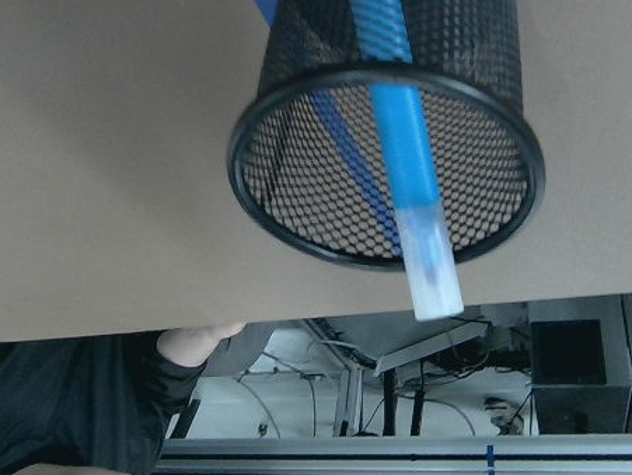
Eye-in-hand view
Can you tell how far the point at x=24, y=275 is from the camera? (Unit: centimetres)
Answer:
47.6
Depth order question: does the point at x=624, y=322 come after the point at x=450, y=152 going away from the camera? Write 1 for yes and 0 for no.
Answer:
1
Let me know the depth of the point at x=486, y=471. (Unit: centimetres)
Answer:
89.6
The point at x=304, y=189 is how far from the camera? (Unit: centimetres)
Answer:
21.4
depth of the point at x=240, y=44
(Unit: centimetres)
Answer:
26.7
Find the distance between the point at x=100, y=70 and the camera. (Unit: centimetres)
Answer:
29.1
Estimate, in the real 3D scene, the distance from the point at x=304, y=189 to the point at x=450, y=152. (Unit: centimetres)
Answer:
5.6
